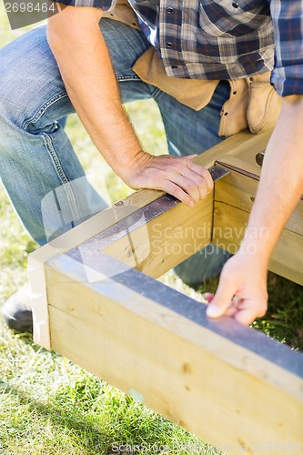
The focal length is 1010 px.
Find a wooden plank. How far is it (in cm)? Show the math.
Pixel: (101, 227)
Opposite edges: (32, 298), (245, 132)
Apparent size = sqrt((245 - 32)^2 + (298 - 132)^2) = 270 px
Actual size ≈ 48.0 cm
Depth = focal length * actual size / apparent size = 1010 * 48.0 / 270 = 179.6 cm
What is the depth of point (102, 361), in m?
1.723
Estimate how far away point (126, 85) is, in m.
2.216
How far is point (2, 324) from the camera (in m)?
2.269
